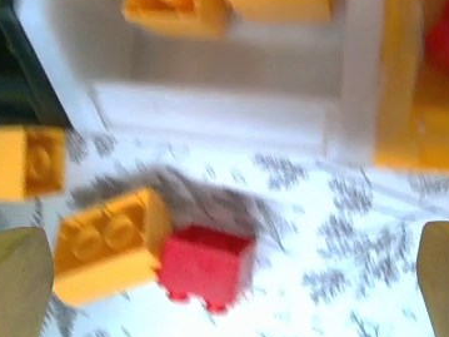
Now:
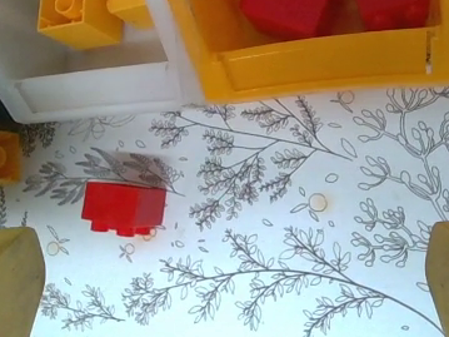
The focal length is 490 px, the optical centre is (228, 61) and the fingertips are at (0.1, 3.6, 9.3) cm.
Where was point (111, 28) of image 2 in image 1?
[219, 20]
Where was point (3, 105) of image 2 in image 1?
[63, 112]
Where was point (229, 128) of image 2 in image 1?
[367, 180]
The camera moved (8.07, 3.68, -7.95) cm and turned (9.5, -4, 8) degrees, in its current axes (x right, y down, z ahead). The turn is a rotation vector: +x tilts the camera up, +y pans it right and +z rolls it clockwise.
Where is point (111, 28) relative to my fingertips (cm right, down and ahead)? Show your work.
In image 1: (219, 20)
Lens distortion: small
Without the rotation = (219, 20) rotated by (-9.5, 4, -8) degrees = (253, 100)
Shift in x = 253 - 111 = 142 px
Pixels from centre = 253 - 228 = 25 px
Depth = (focal length * move right - pixels from centre * move ahead) / shift = (490 * 8.07 - 25 * (-7.95)) / 142 = (3954.3 - (-198.75)) / 142 = 4153.05 / 142 = 29.2 cm
Right of the camera = (x - centre x) * depth / focal length = (111 - 228) * 29.2 / 490 = -7.0 cm
Down from the camera = (y - centre y) * depth / focal length = (28 - 61) * 29.2 / 490 = -2.0 cm
Offset = (right, down, depth) - fingertips = (-7.0, -2.0, 29.2) - (0.1, 3.6, 9.3) = (-7.1, -5.6, 19.9) cm
Between the fingers? no
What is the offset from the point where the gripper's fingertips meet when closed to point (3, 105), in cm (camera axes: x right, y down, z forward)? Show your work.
In image 1: (63, 112)
Lens distortion: small
Without the rotation = (63, 112) rotated by (-9.5, 4, -8) degrees = (110, 215)
Shift in y = 215 - 105 = 110 px
Pixels from centre = 215 - 61 = 154 px
Depth = (focal length * move down - pixels from centre * move ahead) / shift = (490 * 3.68 - 154 * (-7.95)) / 110 = (1803.2 - (-1224.3)) / 110 = 3027.5 / 110 = 27.5 cm
Right of the camera: about -12.8 cm
Down from the camera: about 2.5 cm
Offset = (right, down, depth) - fingertips = (-12.8, 2.5, 27.5) - (0.1, 3.6, 9.3) = (-12.9, -1.1, 18.2) cm
Between the fingers? no
